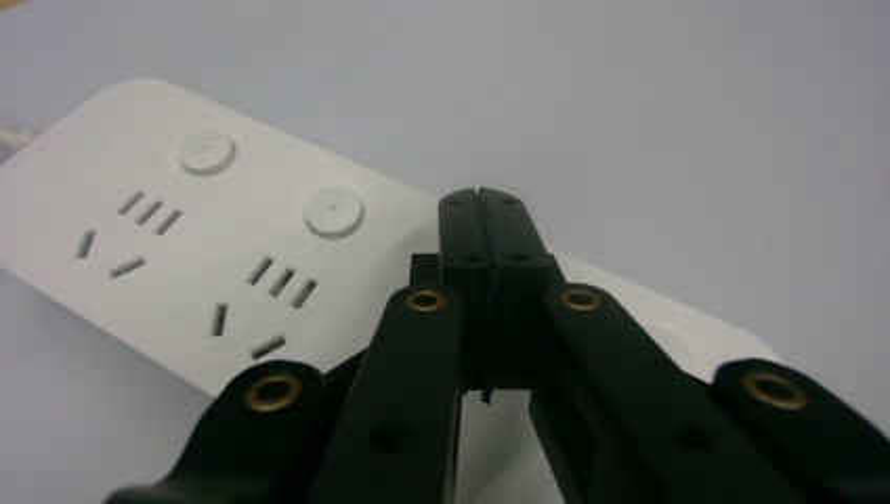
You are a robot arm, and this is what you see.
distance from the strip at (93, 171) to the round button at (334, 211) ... 7 centimetres
